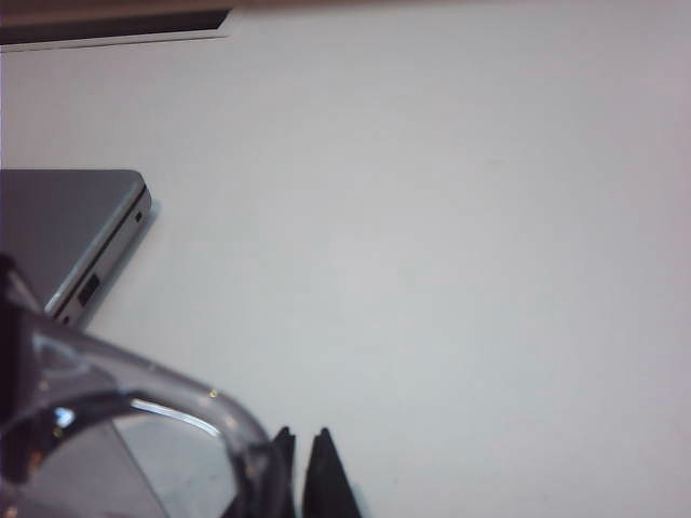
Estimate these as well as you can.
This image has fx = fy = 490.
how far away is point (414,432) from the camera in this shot approximately 15.2 centimeters
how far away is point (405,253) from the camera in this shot approximately 20.8 centimeters
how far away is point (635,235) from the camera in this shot approximately 20.2 centimeters
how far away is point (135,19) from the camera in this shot approximately 46.8 centimeters
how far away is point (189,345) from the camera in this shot approximately 18.4 centimeters
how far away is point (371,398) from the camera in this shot approximately 16.1 centimeters
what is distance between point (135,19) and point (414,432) approximately 47.8 centimeters
